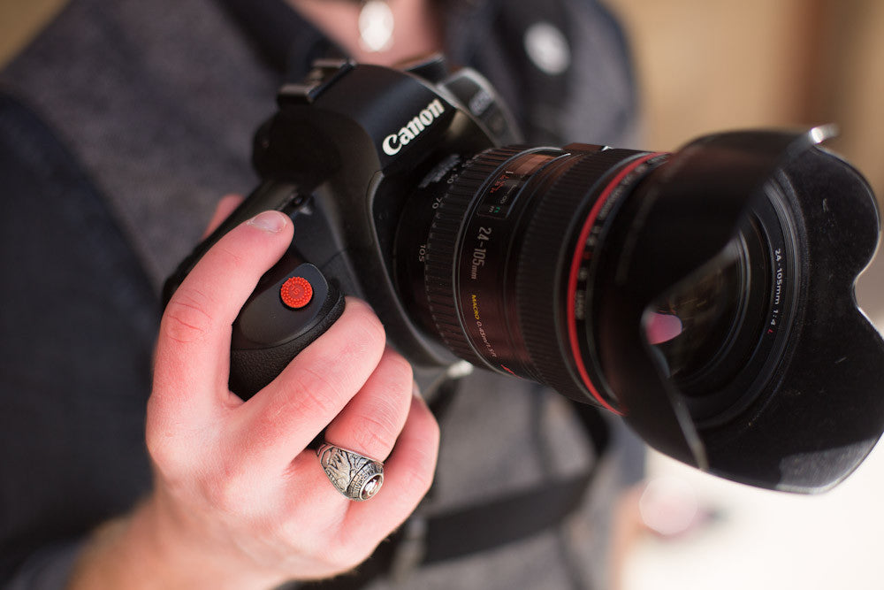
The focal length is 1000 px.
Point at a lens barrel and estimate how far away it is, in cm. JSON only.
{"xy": [528, 259], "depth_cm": 31.2}
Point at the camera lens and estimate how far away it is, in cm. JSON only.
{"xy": [554, 267], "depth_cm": 30.4}
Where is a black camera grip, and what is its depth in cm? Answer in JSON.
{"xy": [280, 323], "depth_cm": 31.5}
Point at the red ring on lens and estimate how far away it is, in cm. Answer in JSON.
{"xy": [575, 275], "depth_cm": 30.0}
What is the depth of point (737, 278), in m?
0.33
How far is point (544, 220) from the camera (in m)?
0.31
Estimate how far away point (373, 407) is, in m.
0.32
